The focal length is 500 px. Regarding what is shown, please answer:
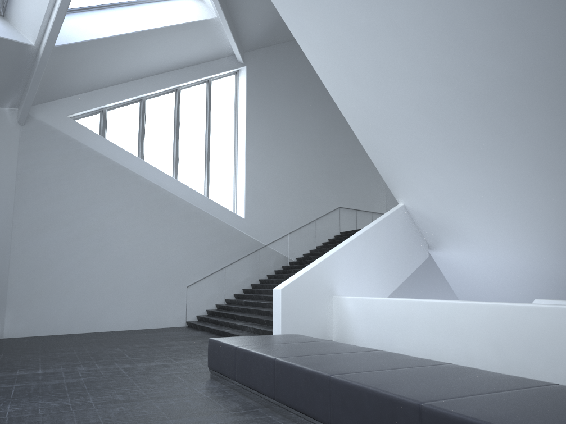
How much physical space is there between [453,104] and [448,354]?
4632mm

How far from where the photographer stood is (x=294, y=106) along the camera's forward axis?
20491mm

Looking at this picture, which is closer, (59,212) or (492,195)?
(492,195)

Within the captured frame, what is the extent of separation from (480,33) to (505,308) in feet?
13.8

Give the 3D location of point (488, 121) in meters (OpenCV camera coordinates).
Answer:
(3.80, -1.67, 9.19)

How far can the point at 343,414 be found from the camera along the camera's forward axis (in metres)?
4.16

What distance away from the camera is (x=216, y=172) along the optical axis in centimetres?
1827

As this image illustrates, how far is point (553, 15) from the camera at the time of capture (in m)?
6.60

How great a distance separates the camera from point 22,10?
11554mm

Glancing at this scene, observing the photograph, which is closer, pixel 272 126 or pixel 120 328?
pixel 120 328

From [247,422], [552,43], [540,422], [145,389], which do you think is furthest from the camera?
[552,43]

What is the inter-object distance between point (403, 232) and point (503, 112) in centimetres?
636

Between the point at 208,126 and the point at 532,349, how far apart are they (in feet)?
45.2

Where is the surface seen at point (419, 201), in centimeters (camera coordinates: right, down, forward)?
(381, -30, 1388)

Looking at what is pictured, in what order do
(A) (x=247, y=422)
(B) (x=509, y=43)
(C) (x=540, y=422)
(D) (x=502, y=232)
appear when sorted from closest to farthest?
(C) (x=540, y=422)
(A) (x=247, y=422)
(B) (x=509, y=43)
(D) (x=502, y=232)

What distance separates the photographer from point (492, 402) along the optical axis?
11.1 ft

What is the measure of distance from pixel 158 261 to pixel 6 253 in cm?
431

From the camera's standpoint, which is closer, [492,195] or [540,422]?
[540,422]

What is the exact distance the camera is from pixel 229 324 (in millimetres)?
13538

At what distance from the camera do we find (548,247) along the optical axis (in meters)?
11.1

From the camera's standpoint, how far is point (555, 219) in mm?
10150

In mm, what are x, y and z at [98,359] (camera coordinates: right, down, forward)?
(-3347, 2683, 9067)

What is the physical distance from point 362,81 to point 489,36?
377 centimetres
